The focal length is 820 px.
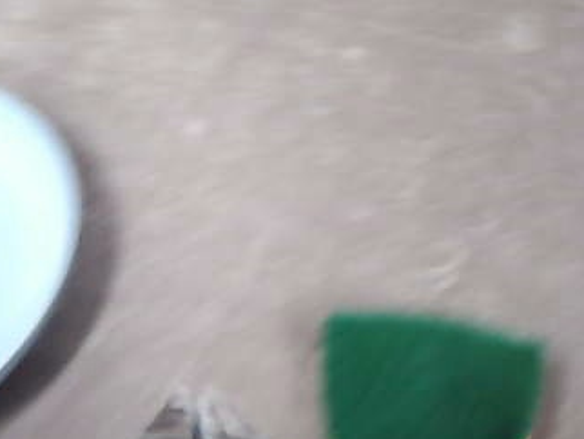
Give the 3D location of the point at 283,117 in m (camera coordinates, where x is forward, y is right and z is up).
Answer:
(0.376, -0.004, 0.047)

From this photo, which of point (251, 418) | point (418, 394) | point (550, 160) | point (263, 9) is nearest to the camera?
point (418, 394)

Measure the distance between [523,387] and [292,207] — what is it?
12.1cm

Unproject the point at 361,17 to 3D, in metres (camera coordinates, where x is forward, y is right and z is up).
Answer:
(0.415, 0.034, 0.099)

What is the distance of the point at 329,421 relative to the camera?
25.2 cm

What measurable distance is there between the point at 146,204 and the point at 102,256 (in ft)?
0.104

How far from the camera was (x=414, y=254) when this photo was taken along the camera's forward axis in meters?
0.325

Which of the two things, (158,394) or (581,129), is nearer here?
(158,394)

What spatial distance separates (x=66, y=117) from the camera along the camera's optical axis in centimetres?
38.4

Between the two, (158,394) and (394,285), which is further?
(394,285)

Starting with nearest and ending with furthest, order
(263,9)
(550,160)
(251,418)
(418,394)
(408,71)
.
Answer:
(418,394) → (251,418) → (550,160) → (408,71) → (263,9)

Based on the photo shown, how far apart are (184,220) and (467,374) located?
0.138 m

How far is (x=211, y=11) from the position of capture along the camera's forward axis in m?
0.425

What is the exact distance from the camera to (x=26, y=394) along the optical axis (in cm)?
29.4

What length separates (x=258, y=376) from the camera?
29.6 cm

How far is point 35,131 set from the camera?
349 mm

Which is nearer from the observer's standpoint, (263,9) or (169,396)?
(169,396)

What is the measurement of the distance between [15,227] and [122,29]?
136mm

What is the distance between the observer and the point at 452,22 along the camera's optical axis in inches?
16.05

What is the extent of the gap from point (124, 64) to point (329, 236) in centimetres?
14.8

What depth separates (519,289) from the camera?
1.029ft

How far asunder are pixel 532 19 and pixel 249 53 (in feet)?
0.437

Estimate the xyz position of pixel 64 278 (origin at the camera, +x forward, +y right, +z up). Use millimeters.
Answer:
(300, -86, -22)
